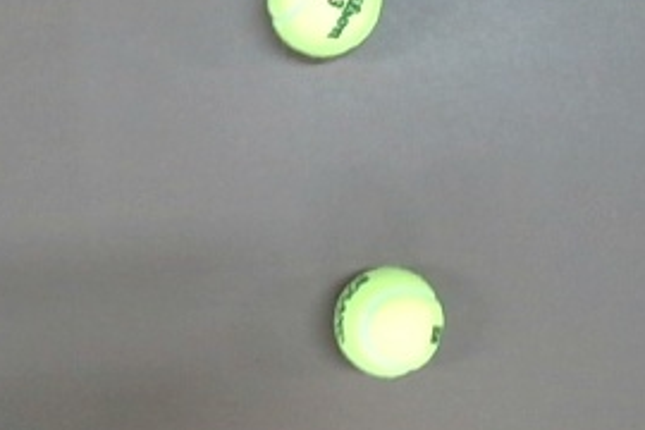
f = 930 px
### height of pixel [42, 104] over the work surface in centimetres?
0.0

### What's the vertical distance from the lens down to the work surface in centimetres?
60.1

